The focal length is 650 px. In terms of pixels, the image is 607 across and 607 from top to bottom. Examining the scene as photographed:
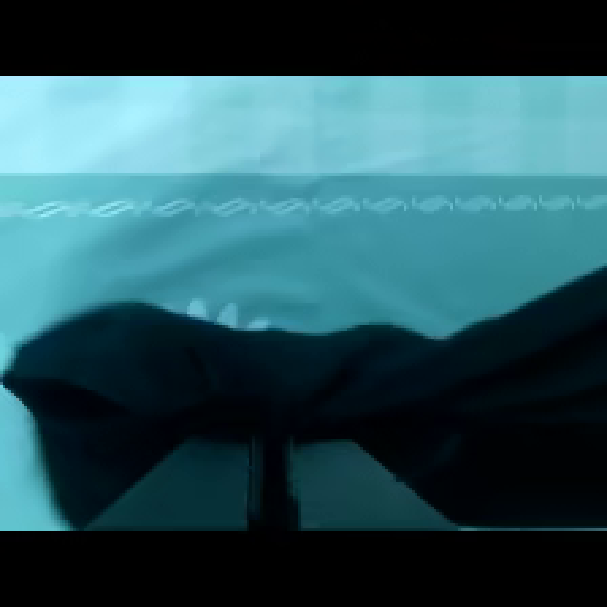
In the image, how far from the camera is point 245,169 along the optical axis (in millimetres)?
392

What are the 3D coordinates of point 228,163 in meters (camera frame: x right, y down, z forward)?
(-0.032, -0.090, 0.389)

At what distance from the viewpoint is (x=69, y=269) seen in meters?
0.356

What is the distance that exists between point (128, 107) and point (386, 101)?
16.5 cm

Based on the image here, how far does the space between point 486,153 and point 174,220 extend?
223 mm

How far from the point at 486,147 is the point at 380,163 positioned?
0.273 ft

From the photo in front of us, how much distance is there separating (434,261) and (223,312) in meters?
0.150

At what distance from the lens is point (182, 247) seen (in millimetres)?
378

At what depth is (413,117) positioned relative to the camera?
1.411ft

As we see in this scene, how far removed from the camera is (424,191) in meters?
0.434

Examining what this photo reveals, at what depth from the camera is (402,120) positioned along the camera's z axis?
0.427 m

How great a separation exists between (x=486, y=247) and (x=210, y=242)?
19.6cm

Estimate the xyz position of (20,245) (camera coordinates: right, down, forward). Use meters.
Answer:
(-0.140, -0.037, 0.348)

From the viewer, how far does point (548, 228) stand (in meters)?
0.469

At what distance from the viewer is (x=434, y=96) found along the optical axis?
435 millimetres

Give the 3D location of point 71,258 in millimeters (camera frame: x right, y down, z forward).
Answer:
(-116, -30, 357)

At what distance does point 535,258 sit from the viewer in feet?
1.529

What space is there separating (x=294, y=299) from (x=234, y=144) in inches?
3.93
